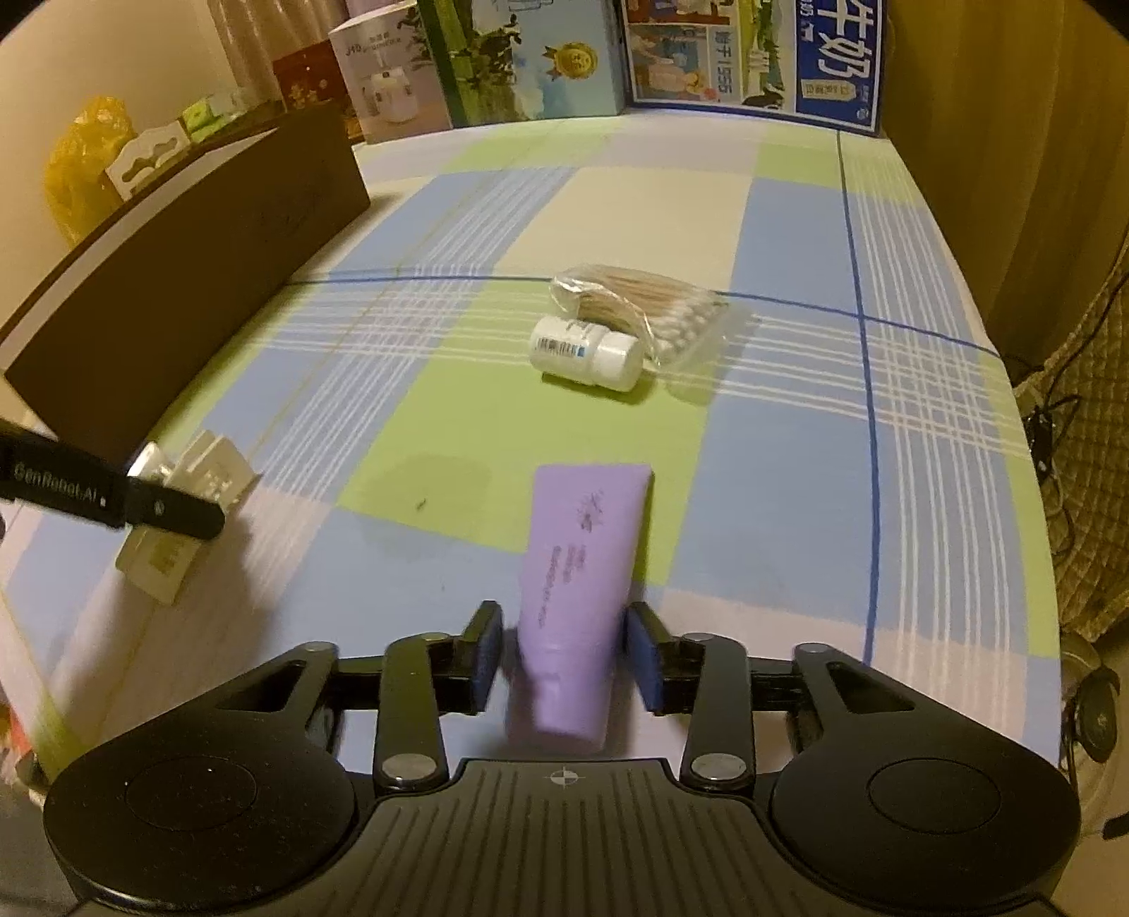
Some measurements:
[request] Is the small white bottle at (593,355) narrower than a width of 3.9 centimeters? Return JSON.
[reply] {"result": true}
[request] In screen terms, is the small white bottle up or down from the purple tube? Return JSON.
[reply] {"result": "up"}
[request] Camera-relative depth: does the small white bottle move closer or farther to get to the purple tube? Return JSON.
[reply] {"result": "closer"}
